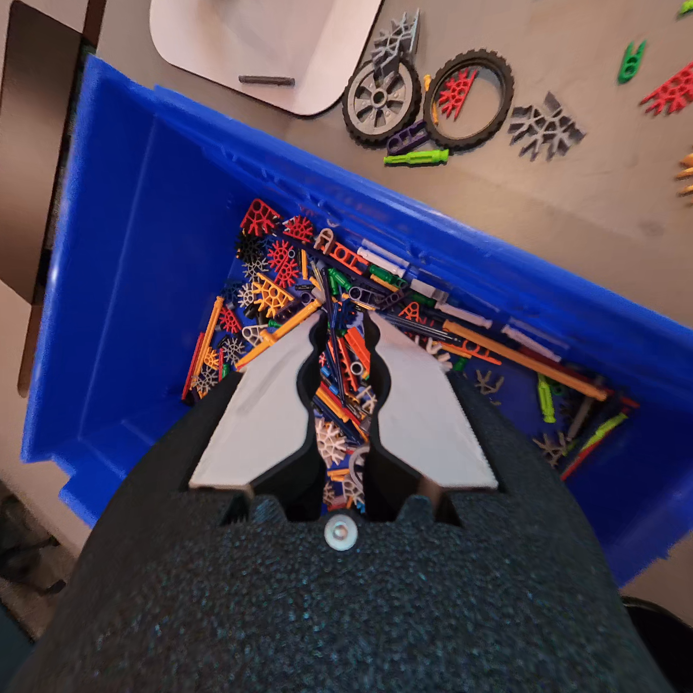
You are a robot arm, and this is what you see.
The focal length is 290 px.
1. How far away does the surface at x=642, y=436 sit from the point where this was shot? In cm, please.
14.2
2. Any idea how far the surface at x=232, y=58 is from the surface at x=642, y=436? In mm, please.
329
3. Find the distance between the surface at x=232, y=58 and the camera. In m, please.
0.196
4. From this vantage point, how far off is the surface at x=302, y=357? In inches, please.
4.0
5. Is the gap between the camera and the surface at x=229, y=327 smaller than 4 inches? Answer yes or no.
no
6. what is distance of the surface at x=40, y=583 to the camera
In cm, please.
183.1
